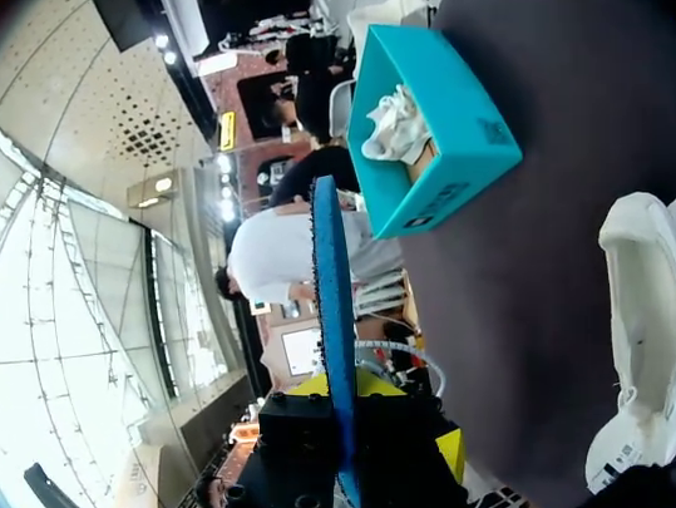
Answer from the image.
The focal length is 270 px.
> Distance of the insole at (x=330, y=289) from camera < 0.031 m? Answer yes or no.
No.
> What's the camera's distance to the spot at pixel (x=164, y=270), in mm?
It's roughly 5453 mm from the lens.
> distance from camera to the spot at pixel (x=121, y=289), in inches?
The camera is 163.9 in from the spot at pixel (x=121, y=289).
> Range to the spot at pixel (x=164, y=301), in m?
Its depth is about 5.287 m.
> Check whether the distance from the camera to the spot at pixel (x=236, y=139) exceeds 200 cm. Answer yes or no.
Yes.
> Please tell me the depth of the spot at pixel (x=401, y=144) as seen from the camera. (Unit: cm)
Roughly 50.0 cm from the viewpoint.
